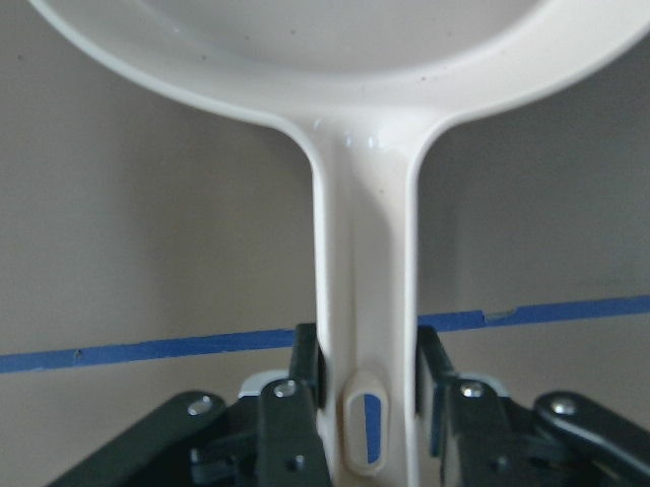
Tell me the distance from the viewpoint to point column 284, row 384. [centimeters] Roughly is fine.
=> around 11 cm
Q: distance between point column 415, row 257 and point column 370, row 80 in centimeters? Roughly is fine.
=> around 7 cm
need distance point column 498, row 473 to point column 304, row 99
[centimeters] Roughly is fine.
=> around 12 cm
